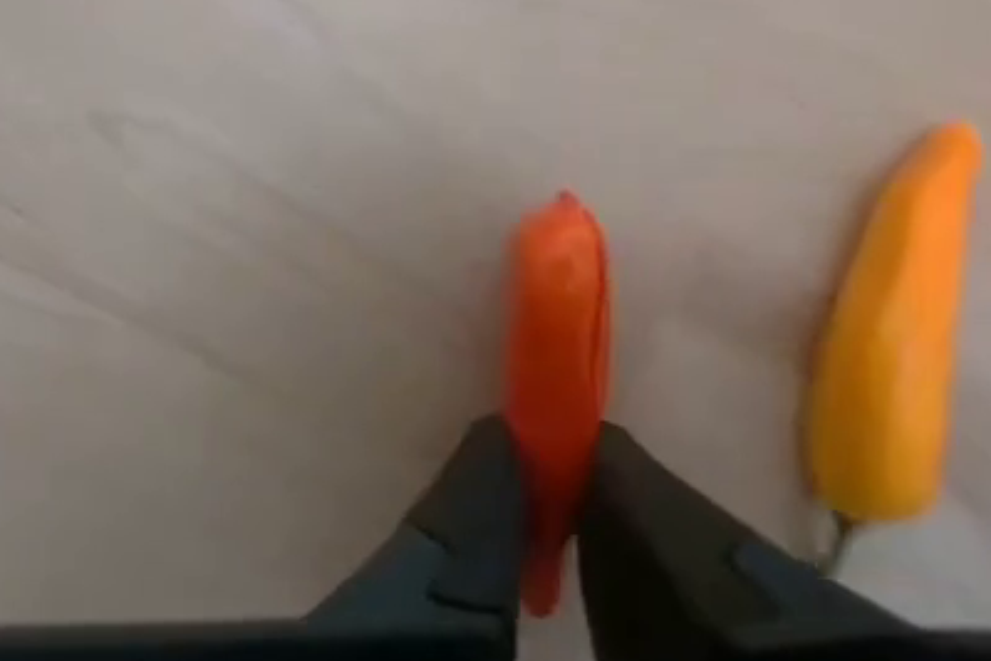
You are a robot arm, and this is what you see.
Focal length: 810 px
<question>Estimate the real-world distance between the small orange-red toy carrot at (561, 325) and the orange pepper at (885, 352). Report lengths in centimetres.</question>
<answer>~3.9 centimetres</answer>
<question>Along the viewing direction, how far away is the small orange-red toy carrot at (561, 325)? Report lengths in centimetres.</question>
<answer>~9.4 centimetres</answer>
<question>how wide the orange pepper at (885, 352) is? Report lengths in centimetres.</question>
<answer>~1.6 centimetres</answer>
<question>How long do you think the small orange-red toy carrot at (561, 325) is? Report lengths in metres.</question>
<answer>~0.052 metres</answer>
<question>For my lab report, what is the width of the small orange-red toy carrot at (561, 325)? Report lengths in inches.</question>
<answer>~0.5 inches</answer>
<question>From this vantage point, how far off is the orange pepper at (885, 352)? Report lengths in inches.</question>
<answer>~3.8 inches</answer>
